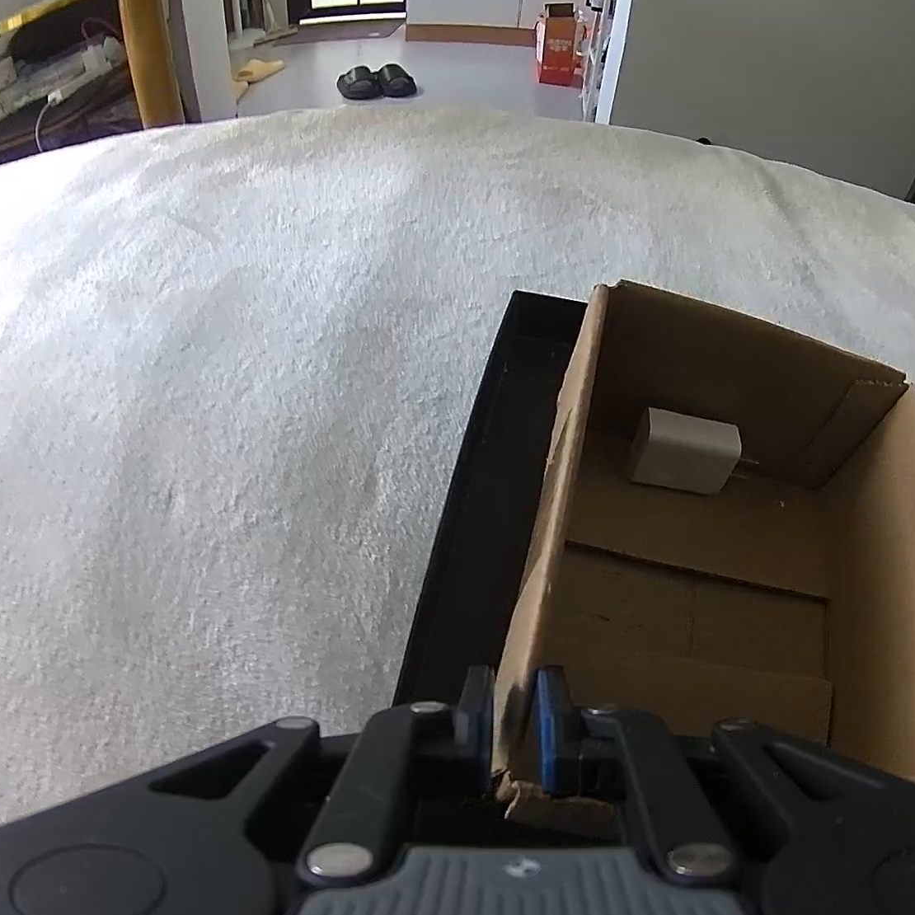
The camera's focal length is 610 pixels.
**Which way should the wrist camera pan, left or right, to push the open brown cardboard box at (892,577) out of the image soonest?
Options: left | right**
left

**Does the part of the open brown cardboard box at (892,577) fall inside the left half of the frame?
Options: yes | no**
no

